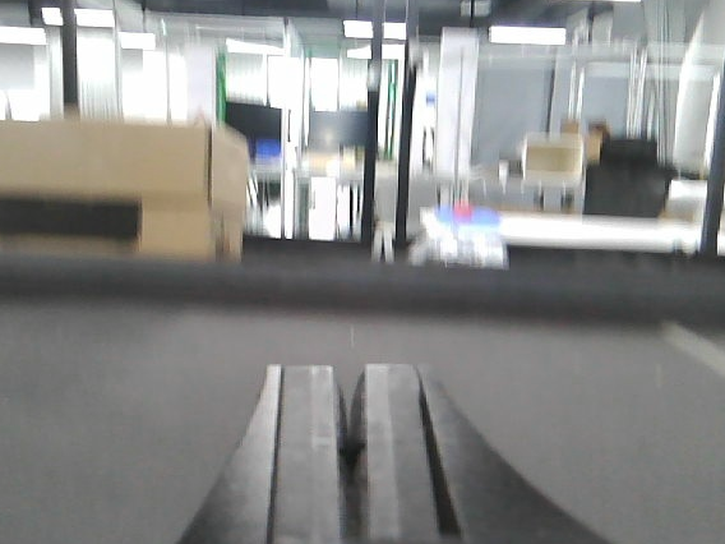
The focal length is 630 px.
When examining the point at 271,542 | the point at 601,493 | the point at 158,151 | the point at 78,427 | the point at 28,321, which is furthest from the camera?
the point at 158,151

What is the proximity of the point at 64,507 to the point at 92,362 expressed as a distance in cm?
31.9

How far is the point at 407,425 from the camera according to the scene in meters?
0.094

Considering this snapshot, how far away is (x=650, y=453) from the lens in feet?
1.929

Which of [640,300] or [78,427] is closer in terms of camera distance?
[78,427]

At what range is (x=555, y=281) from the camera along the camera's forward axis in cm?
99.5

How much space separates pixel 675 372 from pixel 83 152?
1017 mm

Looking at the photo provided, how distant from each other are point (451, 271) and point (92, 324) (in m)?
0.550

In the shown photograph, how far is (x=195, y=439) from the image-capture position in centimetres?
58.8

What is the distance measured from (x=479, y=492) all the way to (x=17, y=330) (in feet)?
3.184

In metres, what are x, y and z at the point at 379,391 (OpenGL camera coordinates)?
(0.003, -0.019, -0.101)

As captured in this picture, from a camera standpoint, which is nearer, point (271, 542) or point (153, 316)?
point (271, 542)

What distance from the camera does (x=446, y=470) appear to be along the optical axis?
83 mm

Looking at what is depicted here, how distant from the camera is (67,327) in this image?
0.922 m

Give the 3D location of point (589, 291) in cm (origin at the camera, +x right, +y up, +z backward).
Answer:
(35.0, -3.0, -99.2)

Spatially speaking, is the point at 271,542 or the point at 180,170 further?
the point at 180,170

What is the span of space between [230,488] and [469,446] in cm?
3.3

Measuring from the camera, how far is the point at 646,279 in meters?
0.996

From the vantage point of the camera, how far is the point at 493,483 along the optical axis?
82 millimetres

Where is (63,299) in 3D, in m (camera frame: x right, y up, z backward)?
(-0.475, -0.043, -0.999)

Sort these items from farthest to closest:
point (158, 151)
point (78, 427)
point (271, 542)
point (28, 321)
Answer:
point (158, 151) → point (28, 321) → point (78, 427) → point (271, 542)

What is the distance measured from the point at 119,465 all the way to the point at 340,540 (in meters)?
0.527

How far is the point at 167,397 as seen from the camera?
2.213 ft
